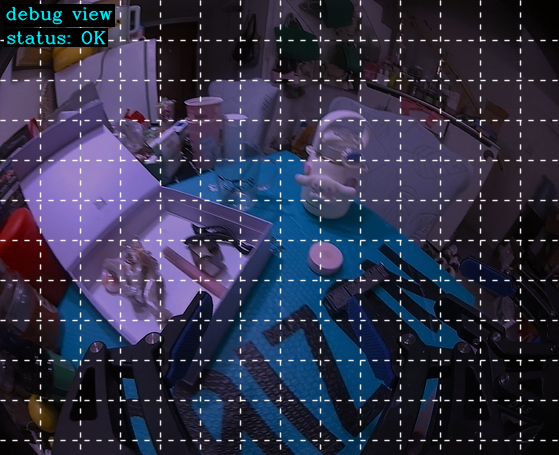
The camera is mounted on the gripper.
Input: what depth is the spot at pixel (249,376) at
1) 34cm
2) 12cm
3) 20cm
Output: 3
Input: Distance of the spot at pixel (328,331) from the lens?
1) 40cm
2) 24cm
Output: 2
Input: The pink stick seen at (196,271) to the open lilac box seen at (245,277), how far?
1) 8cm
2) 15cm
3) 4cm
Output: 1
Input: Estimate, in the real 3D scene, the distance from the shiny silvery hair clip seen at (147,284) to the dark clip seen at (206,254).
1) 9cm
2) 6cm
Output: 1
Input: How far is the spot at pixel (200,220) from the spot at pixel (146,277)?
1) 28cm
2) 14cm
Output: 2
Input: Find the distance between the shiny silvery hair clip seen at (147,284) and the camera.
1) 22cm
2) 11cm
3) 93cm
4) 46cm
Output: 1
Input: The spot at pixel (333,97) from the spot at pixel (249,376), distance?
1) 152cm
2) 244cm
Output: 2
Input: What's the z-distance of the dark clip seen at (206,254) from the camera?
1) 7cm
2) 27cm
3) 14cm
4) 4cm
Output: 2
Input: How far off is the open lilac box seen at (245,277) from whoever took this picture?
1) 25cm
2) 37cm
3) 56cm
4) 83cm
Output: 1
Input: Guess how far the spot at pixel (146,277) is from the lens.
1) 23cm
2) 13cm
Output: 1
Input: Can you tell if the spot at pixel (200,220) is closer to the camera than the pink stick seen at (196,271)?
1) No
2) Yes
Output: 1
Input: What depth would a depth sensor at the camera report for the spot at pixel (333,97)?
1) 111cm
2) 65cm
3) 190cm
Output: 3
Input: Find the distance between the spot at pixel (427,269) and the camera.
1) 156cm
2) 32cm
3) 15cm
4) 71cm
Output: 2
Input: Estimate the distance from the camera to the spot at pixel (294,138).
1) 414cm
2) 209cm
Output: 2
